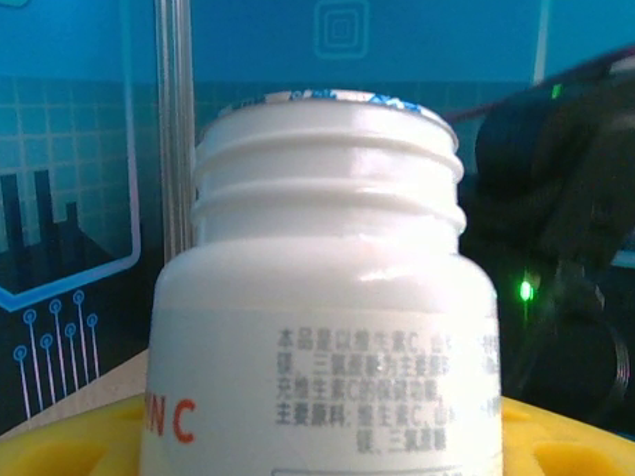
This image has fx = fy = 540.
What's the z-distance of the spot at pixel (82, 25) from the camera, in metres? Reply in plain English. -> The distance between the camera and the spot at pixel (82, 25) comes out to 0.651 metres.
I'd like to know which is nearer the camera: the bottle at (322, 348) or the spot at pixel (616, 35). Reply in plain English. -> Of the bottle at (322, 348) and the spot at pixel (616, 35), the camera is closer to the bottle at (322, 348).
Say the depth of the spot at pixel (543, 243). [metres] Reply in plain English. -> In camera coordinates, the spot at pixel (543, 243) has a depth of 0.201 metres.
